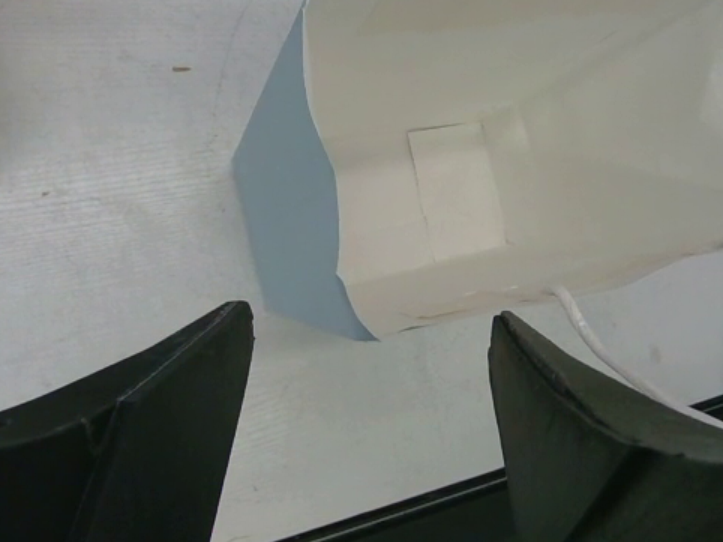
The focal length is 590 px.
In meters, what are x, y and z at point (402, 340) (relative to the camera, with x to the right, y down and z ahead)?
(0.033, 0.054, 0.466)

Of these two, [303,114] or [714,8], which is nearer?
[303,114]

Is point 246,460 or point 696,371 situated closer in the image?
point 246,460

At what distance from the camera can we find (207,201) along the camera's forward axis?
1.385 ft

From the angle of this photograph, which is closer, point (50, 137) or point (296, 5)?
point (50, 137)

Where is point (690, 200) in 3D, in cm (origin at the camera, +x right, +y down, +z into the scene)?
(16.2, -3.5, 28.1)

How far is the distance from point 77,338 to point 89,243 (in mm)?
63

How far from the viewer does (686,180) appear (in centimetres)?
28.5

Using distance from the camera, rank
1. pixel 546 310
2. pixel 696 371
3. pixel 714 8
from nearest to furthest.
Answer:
pixel 714 8 → pixel 546 310 → pixel 696 371

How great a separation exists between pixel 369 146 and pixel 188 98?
13.7 cm

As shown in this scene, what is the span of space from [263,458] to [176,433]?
0.35 metres

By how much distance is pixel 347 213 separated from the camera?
453mm

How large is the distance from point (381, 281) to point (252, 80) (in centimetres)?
17.7

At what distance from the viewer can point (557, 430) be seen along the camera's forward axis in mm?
87

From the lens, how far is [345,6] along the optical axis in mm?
188

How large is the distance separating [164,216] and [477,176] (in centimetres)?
24.8

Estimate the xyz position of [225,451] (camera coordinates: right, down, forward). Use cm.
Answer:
(-3.0, 3.9, 13.2)

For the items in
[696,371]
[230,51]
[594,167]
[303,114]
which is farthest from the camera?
[696,371]

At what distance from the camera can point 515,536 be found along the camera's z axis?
49.4 centimetres

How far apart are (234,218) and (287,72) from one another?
0.24 meters

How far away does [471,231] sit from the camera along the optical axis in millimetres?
484

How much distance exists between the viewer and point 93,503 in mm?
75

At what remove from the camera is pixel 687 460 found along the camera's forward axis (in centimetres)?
5.4
